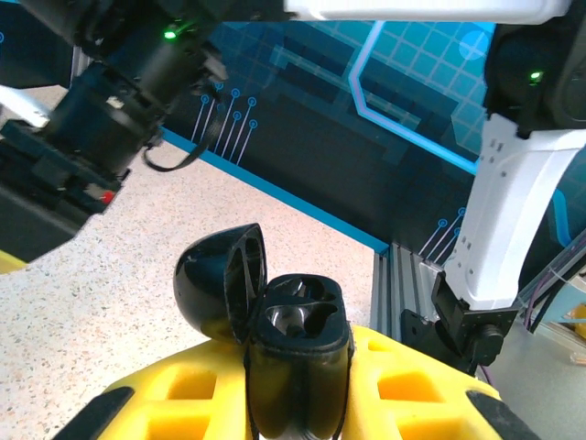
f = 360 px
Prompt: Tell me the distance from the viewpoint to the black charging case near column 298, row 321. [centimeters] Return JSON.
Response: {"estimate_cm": 7.8}

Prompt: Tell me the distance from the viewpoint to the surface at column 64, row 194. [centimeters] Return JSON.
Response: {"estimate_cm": 21.4}

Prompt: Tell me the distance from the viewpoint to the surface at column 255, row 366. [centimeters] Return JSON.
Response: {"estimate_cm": 6.7}

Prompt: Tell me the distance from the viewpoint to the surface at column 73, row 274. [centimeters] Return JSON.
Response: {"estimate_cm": 36.9}

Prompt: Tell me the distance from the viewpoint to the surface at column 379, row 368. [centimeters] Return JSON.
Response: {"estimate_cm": 6.9}

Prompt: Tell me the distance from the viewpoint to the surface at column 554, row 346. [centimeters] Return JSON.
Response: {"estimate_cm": 67.9}

